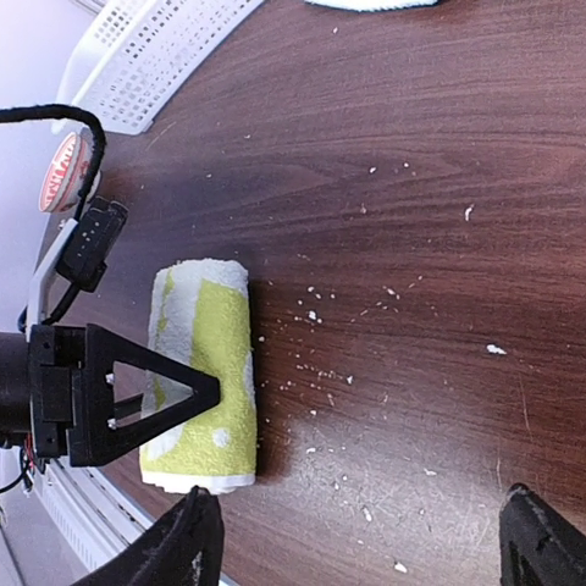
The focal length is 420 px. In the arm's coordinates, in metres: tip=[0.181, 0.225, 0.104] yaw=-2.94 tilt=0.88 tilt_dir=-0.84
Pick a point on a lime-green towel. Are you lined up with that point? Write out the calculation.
Lime-green towel: pixel (200, 316)
Going straight down, the gripper lands at: (469, 466)
Gap right in the image ≈ -0.134 m
Gap up in the image ≈ 0.079 m
Image right, in the arm's axes = (cos(yaw), sin(yaw)) = (cos(-2.94), sin(-2.94)) = (-0.980, -0.200)
Image up, in the arm's axes = (-sin(yaw), cos(yaw)) = (0.200, -0.980)
Move = gap right × image right + gap up × image up = -0.134 × (-0.980, -0.200) + 0.079 × (0.200, -0.980) = (0.147, -0.051) m
New position = tip + move = (0.181, 0.225) + (0.147, -0.051) = (0.328, 0.174) m
Distance to move = √(0.147² + (-0.051)²) = 0.156 m
Lined up (within 0.02 m)? 0.156 ≥ 0.02, so no
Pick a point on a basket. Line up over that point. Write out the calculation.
Basket: pixel (143, 45)
Going straight down, the gripper lands at: (469, 466)
Gap right in the image ≈ -0.237 m
Gap up in the image ≈ 0.352 m
Image right, in the arm's axes = (cos(yaw), sin(yaw)) = (cos(-2.94), sin(-2.94)) = (-0.980, -0.200)
Image up, in the arm's axes = (-sin(yaw), cos(yaw)) = (0.200, -0.980)
Move = gap right × image right + gap up × image up = -0.237 × (-0.980, -0.200) + 0.352 × (0.200, -0.980) = (0.303, -0.298) m
New position = tip + move = (0.181, 0.225) + (0.303, -0.298) = (0.484, -0.073) m
Distance to move = √(0.303² + (-0.298)²) = 0.425 m
Already lined up (within 0.02 m)? 0.425 ≥ 0.02, so no
